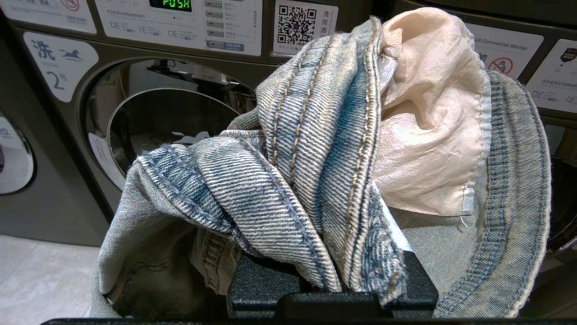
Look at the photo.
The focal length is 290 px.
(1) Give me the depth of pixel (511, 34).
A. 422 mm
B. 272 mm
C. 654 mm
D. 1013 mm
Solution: A
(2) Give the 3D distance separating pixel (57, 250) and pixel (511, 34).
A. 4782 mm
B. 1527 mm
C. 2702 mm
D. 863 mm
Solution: B
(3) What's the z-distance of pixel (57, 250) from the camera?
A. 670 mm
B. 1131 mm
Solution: B
